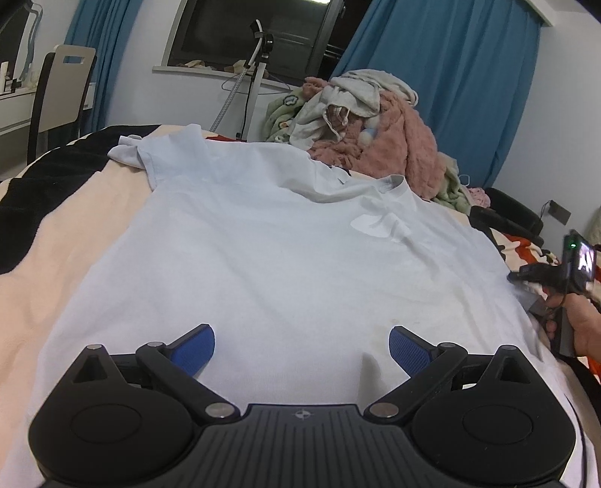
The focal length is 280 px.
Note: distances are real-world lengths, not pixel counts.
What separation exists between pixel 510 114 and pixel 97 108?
2856 mm

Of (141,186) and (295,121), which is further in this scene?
(295,121)

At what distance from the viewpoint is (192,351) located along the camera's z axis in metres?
0.114

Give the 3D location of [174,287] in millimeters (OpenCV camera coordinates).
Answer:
(-86, 17, 179)

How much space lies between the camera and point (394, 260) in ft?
1.060

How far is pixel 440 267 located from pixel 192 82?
1.664 metres

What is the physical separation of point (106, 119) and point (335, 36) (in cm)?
154.7

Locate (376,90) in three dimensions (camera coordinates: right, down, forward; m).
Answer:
(0.343, -0.780, 1.070)

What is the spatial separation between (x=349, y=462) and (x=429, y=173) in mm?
1314

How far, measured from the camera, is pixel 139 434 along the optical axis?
0.045 meters

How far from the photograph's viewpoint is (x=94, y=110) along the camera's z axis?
1165mm

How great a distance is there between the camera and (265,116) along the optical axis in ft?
4.602

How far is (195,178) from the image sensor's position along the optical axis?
0.324 metres

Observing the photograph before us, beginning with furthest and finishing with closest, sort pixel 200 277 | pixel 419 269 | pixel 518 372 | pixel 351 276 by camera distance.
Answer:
1. pixel 419 269
2. pixel 351 276
3. pixel 200 277
4. pixel 518 372

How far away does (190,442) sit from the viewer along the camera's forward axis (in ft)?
0.160

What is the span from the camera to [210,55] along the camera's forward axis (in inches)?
51.77

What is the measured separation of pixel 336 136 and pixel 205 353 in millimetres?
1179

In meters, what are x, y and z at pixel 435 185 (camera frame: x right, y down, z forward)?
(0.632, -0.364, 1.183)

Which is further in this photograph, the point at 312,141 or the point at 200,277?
the point at 312,141

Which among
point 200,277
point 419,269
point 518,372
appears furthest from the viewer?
point 419,269

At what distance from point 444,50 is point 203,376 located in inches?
80.26

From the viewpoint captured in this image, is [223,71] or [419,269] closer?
[419,269]

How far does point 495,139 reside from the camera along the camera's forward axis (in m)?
1.611
